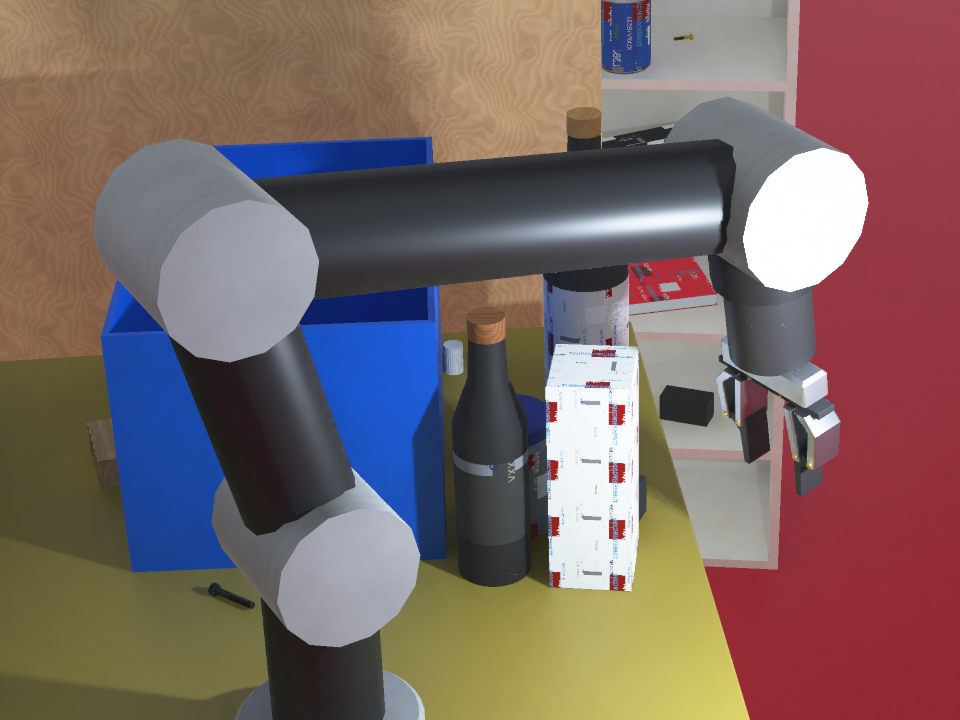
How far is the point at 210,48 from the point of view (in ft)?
7.496

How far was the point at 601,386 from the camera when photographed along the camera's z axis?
1.624m

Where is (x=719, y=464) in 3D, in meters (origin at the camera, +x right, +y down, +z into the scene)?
(0.401, 0.175, 3.561)

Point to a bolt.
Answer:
(219, 591)

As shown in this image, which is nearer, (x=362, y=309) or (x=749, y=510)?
(x=362, y=309)

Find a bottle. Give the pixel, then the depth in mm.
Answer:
(490, 461), 1663 mm

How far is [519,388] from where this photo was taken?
2008 millimetres

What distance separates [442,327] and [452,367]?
0.436 meters

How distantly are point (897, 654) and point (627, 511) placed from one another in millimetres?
1567

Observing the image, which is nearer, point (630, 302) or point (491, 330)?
point (491, 330)

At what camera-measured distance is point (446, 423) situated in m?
1.954

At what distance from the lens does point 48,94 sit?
2.296 meters

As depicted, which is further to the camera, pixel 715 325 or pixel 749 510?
pixel 749 510

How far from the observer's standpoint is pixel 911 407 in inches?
148.01

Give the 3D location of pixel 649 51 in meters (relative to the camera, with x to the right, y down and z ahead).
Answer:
(0.239, -0.435, 2.995)

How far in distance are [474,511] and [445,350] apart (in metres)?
0.362

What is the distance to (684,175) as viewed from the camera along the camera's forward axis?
142.7 cm

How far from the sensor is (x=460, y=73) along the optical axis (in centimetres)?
231.9

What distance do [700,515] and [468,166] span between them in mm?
2134
